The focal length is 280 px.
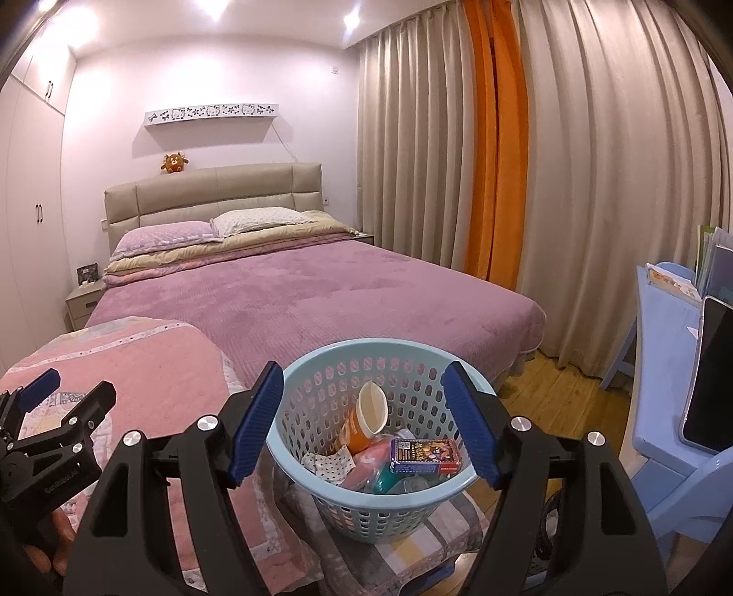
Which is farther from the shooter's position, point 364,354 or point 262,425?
point 364,354

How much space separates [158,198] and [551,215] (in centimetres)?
264.4

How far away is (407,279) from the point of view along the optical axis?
121.6 cm

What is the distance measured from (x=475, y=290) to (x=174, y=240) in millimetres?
1634

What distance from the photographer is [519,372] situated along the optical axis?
1.140m

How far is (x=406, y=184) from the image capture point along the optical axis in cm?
216.2

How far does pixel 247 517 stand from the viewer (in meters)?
0.165

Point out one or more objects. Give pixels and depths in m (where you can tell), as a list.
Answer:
- wooden floor (564, 402): 1.122 m
- nightstand (83, 301)
- light blue perforated basket (321, 486): 0.195 m
- crumpled dotted paper (327, 460): 0.353 m
- paper cup (368, 410): 0.385 m
- small printed box (424, 455): 0.330 m

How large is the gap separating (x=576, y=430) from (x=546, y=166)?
55.22 inches

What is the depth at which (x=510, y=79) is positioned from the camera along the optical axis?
1.223 metres

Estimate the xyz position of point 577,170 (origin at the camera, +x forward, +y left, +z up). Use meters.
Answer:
(1.102, -1.155, 0.700)

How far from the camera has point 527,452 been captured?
60 mm

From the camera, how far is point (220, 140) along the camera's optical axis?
1869mm

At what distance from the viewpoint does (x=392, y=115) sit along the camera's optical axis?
6.752ft

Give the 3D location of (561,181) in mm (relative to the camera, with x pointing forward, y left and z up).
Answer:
(1205, -1099, 657)

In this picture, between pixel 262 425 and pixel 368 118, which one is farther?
pixel 368 118

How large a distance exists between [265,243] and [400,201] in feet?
3.851

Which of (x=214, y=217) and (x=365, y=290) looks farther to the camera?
(x=214, y=217)
